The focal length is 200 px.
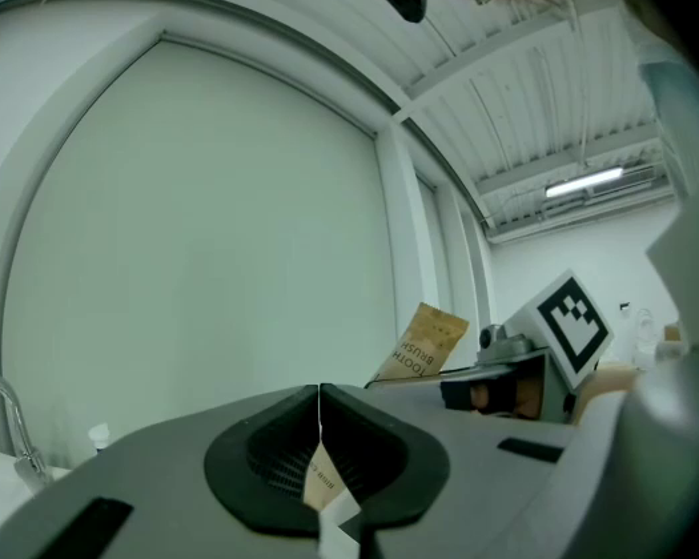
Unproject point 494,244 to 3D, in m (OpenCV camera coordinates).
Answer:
(2.792, -0.700, 3.513)

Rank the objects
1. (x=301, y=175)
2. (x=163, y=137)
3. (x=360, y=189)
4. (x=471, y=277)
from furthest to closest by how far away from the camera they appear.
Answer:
(x=471, y=277) > (x=360, y=189) > (x=301, y=175) > (x=163, y=137)

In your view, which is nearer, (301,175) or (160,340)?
(160,340)

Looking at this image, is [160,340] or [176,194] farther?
[176,194]

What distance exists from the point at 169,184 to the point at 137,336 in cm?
44.8

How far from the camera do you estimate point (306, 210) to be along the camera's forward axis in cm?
79.0

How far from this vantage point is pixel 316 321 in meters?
0.707

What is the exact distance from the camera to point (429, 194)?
1987 millimetres

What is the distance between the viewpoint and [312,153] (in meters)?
0.899

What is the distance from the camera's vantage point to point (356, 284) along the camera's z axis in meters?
0.903

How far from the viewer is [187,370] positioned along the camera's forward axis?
1.246 feet

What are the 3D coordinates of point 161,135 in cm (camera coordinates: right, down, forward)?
(-60.3, -51.0, 42.1)

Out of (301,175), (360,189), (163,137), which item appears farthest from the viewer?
(360,189)

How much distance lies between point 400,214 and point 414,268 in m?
0.345

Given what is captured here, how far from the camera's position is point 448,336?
0.145 m

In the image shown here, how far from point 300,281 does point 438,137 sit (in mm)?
1843

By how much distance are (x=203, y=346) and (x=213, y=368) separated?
0.065 meters

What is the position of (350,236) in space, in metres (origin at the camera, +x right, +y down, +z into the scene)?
(0.008, -0.206, 0.948)

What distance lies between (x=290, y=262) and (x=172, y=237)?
385 mm

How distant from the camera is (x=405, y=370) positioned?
14.1 cm

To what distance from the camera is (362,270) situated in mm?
955

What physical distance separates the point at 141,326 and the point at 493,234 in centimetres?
427.6

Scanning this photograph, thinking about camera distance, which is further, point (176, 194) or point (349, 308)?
point (349, 308)
